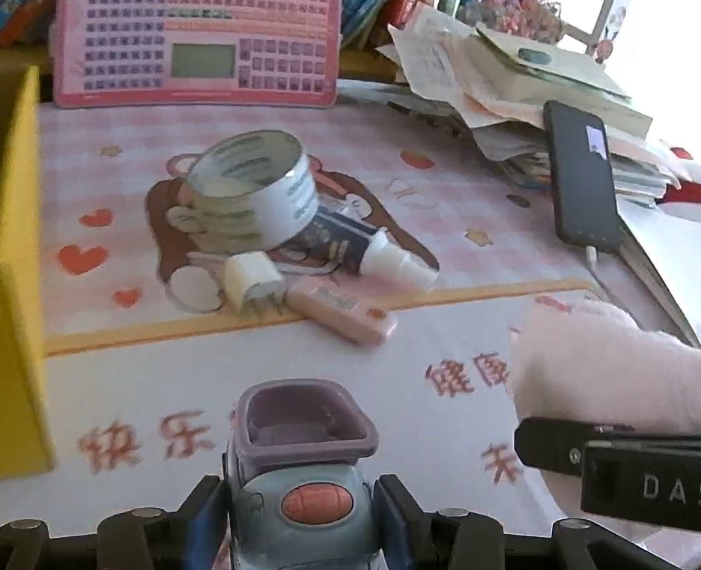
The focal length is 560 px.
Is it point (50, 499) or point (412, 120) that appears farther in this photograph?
point (412, 120)

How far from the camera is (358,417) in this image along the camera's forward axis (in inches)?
5.61

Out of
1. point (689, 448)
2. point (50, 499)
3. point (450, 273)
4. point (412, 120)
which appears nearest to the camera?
point (689, 448)

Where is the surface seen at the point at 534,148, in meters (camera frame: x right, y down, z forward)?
(0.197, -0.149, 0.569)

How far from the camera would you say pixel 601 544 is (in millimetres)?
83

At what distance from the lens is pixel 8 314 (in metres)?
0.16

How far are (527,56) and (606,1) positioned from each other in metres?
0.28

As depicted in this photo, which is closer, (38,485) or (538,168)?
(38,485)

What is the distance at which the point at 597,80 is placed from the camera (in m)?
0.61

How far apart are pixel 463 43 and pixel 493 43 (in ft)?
0.18

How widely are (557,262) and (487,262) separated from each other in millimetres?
83

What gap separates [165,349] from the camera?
29.8cm

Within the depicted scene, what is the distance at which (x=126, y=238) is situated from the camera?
0.36m

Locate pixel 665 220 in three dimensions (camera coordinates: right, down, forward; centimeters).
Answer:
(40.3, -9.2, 63.4)

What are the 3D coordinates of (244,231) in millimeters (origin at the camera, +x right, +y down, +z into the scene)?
(-67, -35, 355)

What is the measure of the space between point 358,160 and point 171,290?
271mm

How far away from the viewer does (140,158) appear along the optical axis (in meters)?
0.46

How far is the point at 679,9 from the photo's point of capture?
112.7 cm

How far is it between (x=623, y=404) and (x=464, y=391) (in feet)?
0.52

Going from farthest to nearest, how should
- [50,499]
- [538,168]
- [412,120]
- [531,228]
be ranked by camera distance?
[412,120] → [538,168] → [531,228] → [50,499]

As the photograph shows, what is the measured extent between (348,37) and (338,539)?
707 mm

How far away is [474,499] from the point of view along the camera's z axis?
271mm

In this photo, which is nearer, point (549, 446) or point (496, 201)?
point (549, 446)
